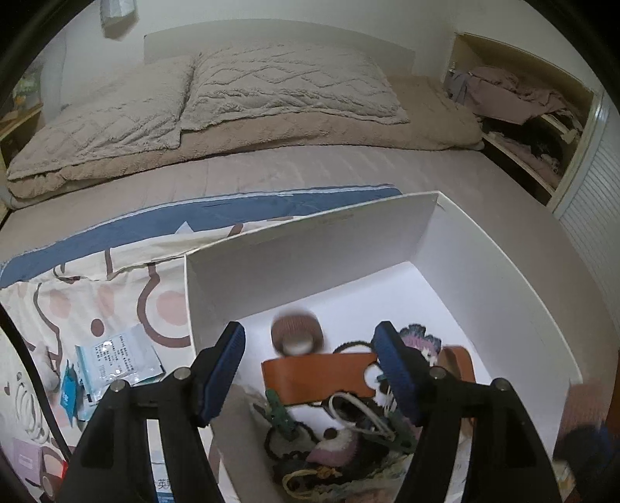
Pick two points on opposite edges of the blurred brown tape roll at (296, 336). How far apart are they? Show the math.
Physical size: about 5.2 cm
Edges: (270, 336), (321, 329)
Size in pixels = sqrt((321 - 270)^2 + (336 - 329)^2) = 51 px
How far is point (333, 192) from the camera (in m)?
0.42
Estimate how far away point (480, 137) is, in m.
0.74
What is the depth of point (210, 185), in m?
0.43
